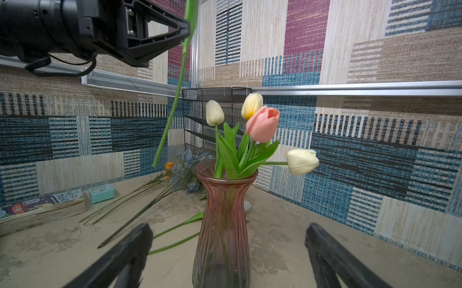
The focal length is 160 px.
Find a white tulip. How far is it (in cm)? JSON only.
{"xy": [302, 159], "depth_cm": 22.6}
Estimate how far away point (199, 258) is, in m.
0.27
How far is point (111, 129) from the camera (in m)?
0.68
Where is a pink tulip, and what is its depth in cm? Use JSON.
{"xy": [262, 123], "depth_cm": 17.6}
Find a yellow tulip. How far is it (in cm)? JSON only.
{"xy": [252, 104], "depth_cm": 26.0}
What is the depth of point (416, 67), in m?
0.40
